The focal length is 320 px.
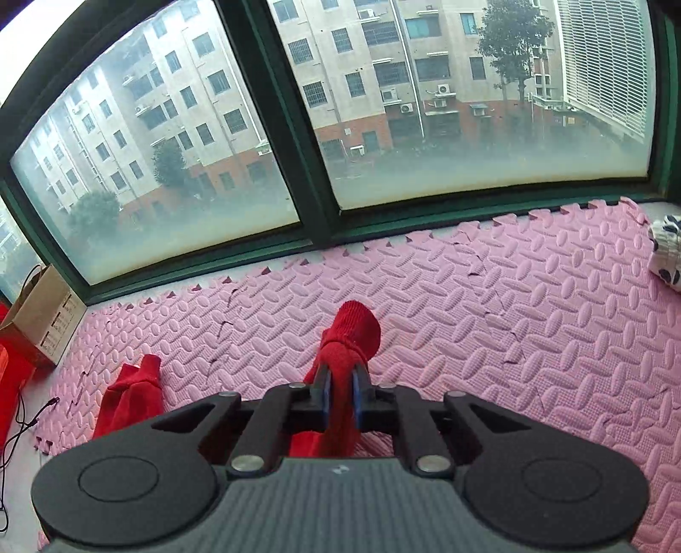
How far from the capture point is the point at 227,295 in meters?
0.403

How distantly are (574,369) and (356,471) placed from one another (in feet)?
0.806

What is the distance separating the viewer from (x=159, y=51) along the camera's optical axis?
0.266 meters

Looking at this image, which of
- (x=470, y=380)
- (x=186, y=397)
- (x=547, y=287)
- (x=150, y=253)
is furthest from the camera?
(x=150, y=253)

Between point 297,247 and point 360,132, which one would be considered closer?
point 360,132

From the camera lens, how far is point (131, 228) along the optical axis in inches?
18.68

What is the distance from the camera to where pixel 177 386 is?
31.2 cm

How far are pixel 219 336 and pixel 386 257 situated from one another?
21.8 centimetres

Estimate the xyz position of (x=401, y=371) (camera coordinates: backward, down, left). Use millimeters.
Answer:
(-259, 65, -52)

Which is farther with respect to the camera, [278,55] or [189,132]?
[189,132]

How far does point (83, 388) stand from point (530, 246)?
652 mm

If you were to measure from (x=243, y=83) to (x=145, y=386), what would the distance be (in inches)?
14.62

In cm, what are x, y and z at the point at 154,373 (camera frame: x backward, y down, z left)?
(-30.7, 9.0, 21.0)

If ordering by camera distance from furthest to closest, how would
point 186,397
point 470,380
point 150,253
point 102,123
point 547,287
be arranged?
point 150,253
point 102,123
point 186,397
point 547,287
point 470,380

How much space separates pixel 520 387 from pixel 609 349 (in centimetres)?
9.9

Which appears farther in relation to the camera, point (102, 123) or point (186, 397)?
point (102, 123)

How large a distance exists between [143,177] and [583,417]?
24.21 inches

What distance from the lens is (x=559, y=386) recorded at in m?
0.200

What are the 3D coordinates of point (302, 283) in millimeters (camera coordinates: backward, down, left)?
(-376, -14, 44)

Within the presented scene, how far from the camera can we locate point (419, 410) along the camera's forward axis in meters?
0.081

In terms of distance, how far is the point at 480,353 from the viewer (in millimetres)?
246

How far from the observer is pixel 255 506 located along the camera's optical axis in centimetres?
4.3

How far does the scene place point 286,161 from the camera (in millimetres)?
352
